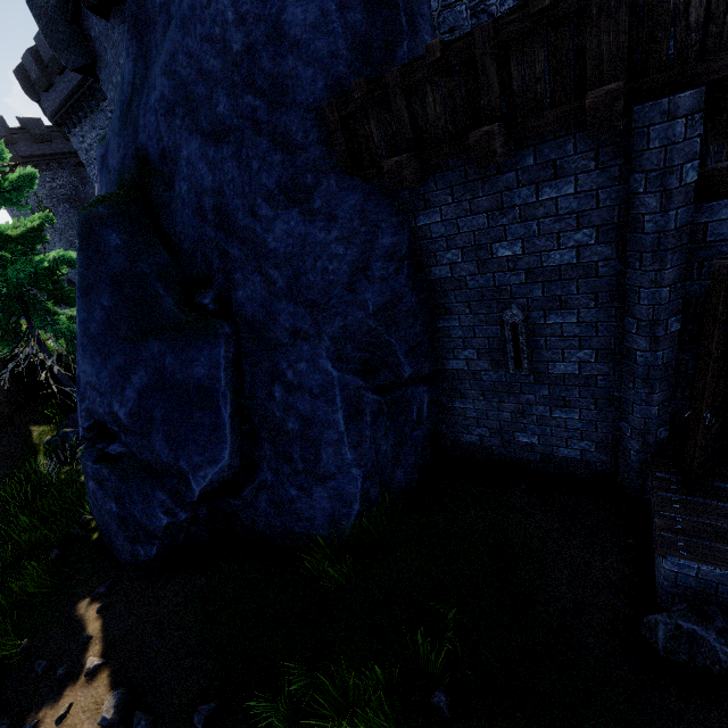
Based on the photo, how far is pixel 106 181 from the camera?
7.67m

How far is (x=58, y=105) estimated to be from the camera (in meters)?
24.0

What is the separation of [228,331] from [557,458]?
553 centimetres

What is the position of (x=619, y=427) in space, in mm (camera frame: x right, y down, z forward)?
(3442, 851, 4906)

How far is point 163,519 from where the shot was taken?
597 centimetres

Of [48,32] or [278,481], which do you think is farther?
[48,32]

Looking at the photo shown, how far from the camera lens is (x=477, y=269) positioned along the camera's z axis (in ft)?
15.7

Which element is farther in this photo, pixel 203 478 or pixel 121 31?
pixel 121 31

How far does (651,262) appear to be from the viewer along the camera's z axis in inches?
145

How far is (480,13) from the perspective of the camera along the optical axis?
28.6 ft

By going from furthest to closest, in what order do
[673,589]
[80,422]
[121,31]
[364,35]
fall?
1. [121,31]
2. [80,422]
3. [364,35]
4. [673,589]

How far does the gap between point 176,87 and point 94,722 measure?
8.97 m

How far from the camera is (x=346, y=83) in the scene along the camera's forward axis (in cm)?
479

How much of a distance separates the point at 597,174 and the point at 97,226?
23.7 feet

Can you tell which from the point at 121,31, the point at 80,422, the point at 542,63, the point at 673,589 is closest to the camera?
the point at 542,63

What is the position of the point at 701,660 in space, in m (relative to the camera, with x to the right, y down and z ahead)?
(3.11, 2.73, 3.35)

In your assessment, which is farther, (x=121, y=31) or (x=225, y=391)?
(x=121, y=31)

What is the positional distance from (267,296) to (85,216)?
3.59m

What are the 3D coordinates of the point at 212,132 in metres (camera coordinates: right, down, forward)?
(-2.29, -3.49, 5.48)

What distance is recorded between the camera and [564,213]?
399cm

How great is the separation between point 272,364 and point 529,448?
169 inches

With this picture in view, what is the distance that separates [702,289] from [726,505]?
90.6 inches

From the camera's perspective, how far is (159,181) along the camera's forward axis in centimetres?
645
